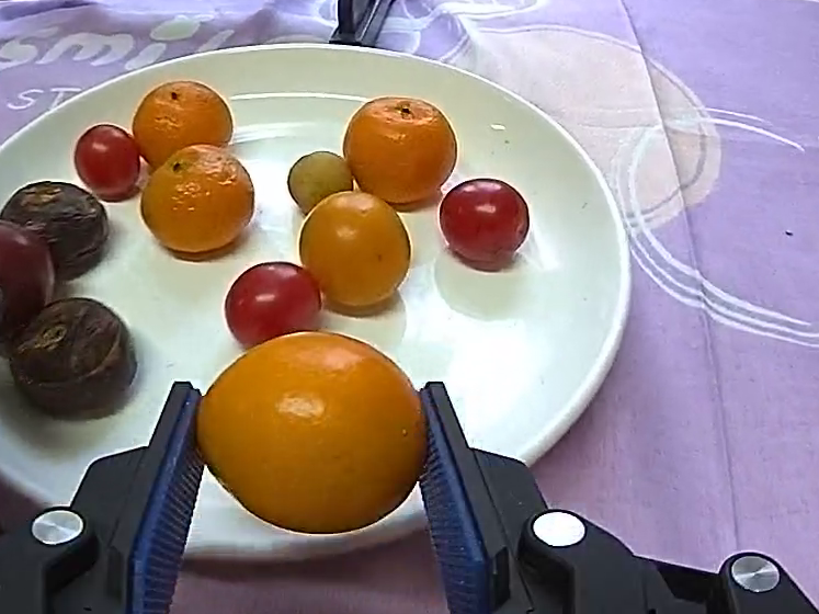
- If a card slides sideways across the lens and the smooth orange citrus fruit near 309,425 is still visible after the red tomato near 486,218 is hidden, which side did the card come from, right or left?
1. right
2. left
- 1
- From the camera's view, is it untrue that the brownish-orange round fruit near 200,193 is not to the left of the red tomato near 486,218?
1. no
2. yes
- 2
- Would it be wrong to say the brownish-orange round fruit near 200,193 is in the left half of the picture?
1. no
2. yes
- 1
